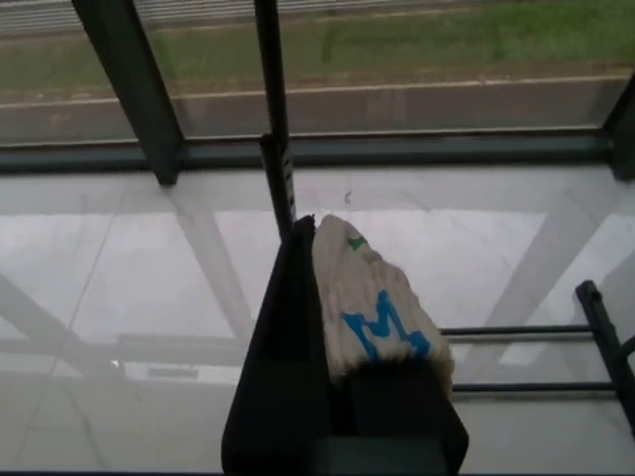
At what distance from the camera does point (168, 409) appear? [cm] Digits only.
103.0
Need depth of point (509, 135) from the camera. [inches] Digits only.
56.8
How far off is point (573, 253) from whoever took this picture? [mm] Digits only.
1267
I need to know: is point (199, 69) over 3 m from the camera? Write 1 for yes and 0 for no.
0
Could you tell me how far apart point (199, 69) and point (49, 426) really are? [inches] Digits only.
41.9
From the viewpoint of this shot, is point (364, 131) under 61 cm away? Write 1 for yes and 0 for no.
0
